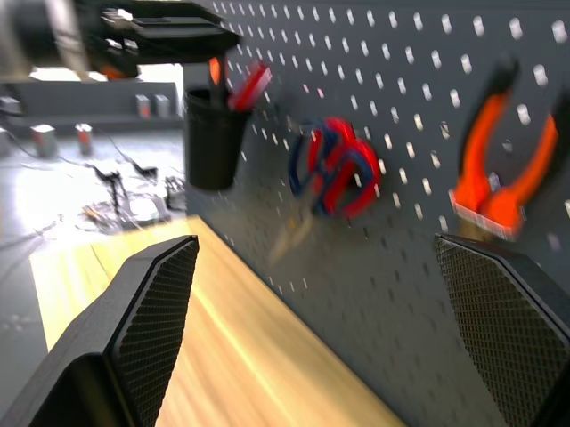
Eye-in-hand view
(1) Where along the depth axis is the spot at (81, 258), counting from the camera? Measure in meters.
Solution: 0.554
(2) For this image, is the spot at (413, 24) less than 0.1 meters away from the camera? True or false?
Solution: false
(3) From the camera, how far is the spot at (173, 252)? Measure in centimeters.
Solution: 8.7
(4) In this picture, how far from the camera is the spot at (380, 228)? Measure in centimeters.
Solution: 31.4
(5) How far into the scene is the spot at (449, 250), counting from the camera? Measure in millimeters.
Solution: 98
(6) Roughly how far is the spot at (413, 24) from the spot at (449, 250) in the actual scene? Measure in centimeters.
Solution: 20.9
